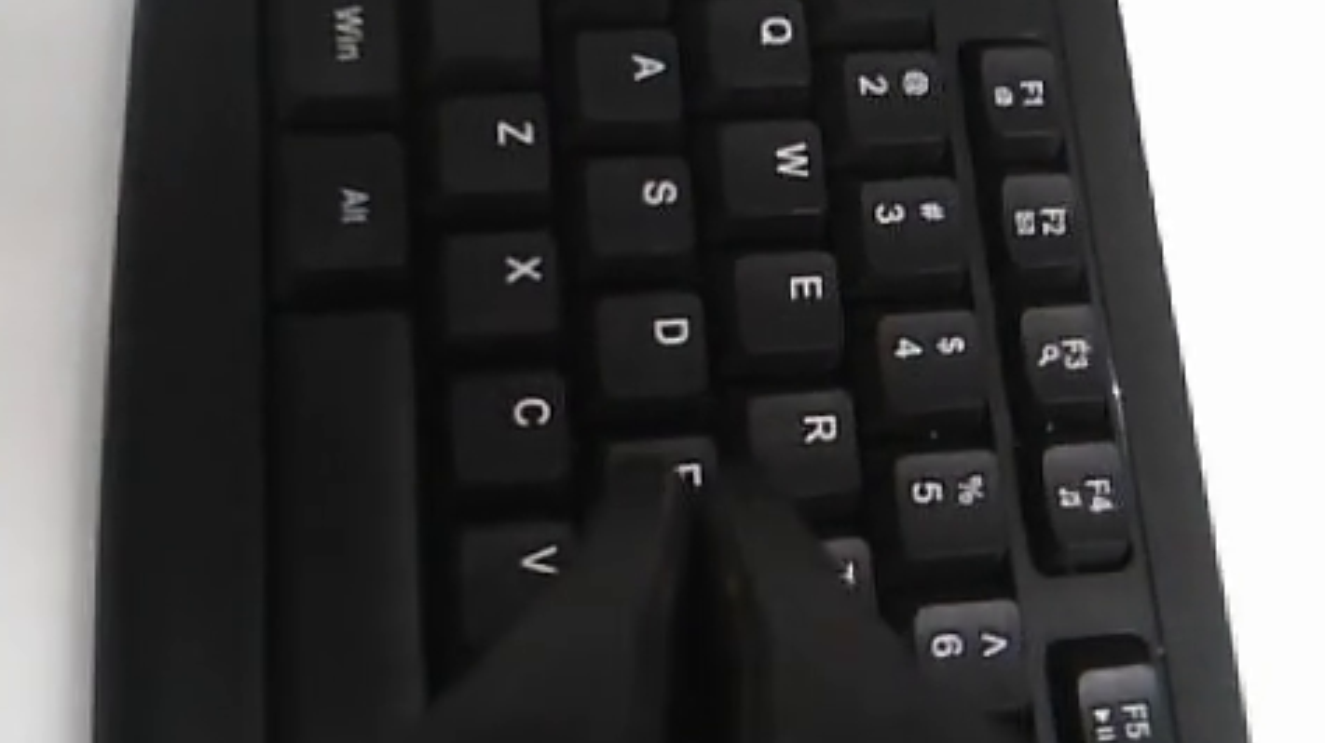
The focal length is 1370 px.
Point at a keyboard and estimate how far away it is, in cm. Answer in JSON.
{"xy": [582, 129], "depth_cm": 18.7}
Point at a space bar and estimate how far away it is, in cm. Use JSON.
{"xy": [348, 638], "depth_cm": 16.7}
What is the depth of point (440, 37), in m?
0.19
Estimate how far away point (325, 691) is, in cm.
16.5
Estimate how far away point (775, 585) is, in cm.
9.2
